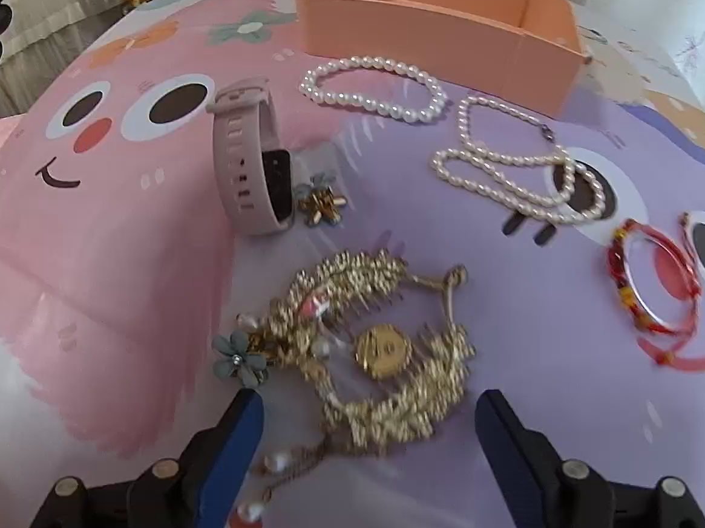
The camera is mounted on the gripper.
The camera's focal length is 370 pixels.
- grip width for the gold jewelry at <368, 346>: 2.0 cm
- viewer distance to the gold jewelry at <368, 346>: 13.0 cm
